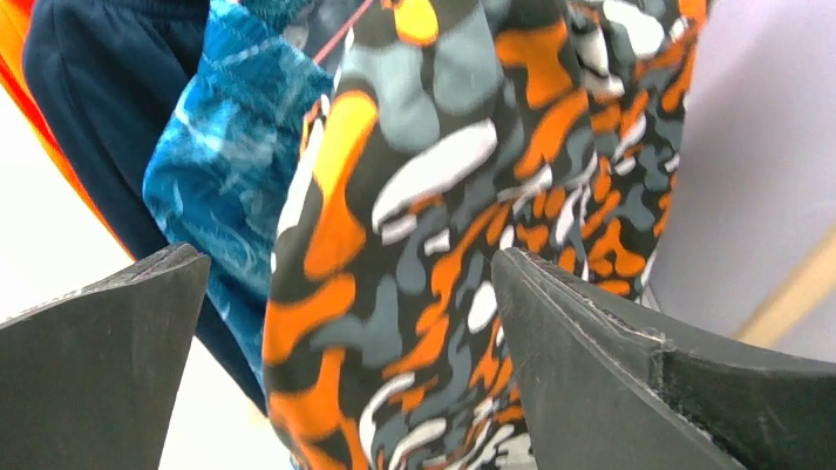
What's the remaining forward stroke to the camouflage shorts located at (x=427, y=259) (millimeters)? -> About 12mm.
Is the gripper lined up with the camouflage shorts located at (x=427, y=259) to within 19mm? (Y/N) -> N
